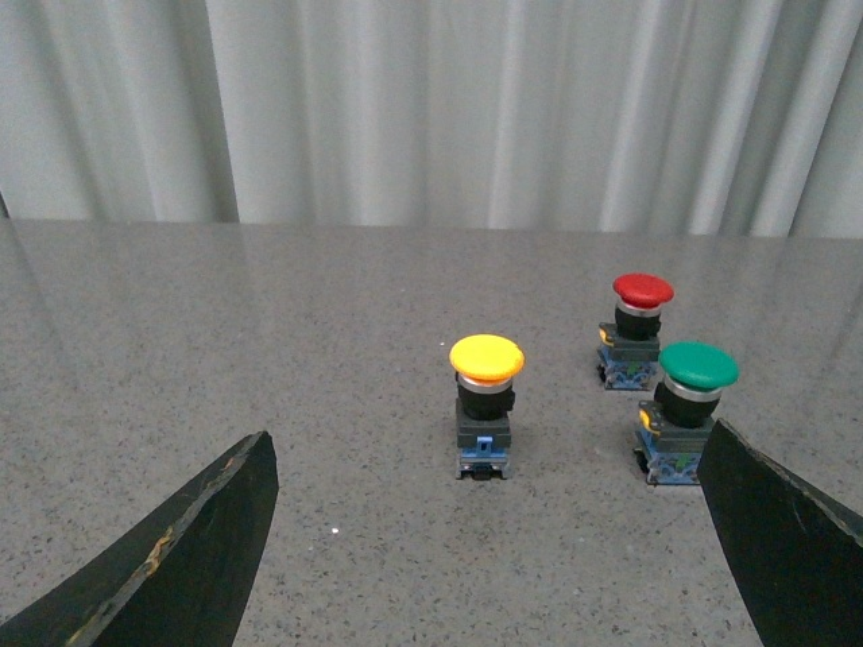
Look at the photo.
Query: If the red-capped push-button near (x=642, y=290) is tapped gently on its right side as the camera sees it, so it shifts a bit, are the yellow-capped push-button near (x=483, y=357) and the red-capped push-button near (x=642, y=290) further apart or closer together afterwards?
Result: Closer together.
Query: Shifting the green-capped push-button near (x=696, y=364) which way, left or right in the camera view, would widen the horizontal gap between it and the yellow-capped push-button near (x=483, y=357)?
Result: Right.
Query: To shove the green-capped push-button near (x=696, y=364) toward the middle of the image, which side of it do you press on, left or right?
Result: Right.
